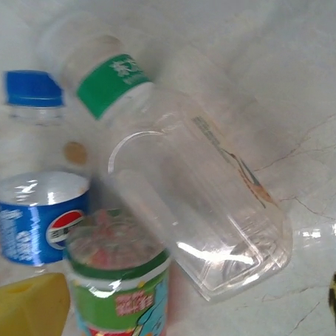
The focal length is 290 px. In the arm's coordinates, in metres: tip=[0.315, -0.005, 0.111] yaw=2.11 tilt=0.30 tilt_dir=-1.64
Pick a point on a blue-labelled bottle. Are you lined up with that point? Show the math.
Blue-labelled bottle: at (39, 207)
Where the gripper would land: (222, 226)
Gap right in the image ≈ -0.109 m
Gap up in the image ≈ -0.003 m
Image right, in the arm's axes = (cos(yaw), sin(yaw)) = (cos(2.11), sin(2.11)) = (-0.513, 0.858)
Image up, in the arm's axes = (-sin(yaw), cos(yaw)) = (-0.858, -0.513)
Move = gap right × image right + gap up × image up = -0.109 × (-0.513, 0.858) + (-0.003) × (-0.858, -0.513) = (0.058, -0.092) m
Goal = tip + move = (0.315, -0.005) + (0.058, -0.092) = (0.373, -0.097) m
Distance to move = √(0.058² + (-0.092)²) = 0.109 m
Lined up (within 0.02 m)? 0.109 ≥ 0.02, so no
